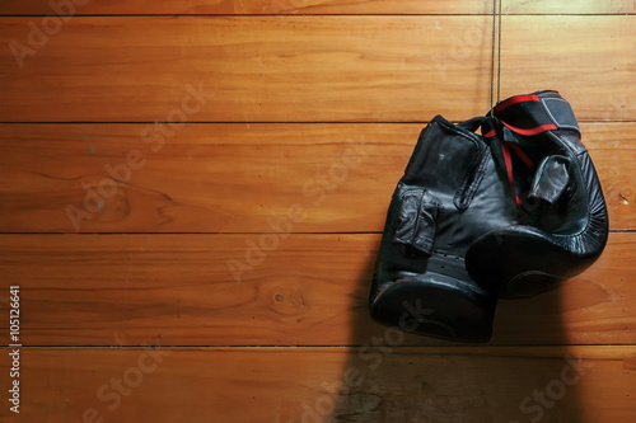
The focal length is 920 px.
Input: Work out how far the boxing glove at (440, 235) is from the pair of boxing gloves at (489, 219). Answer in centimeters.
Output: Around 6.7 cm, point to point.
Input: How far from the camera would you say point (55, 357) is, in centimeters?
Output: The depth is 128.2 cm.
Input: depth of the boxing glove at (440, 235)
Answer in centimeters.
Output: 121.9 cm or so.
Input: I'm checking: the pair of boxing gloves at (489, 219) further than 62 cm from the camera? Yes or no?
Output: yes
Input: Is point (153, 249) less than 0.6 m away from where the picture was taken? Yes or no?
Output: no
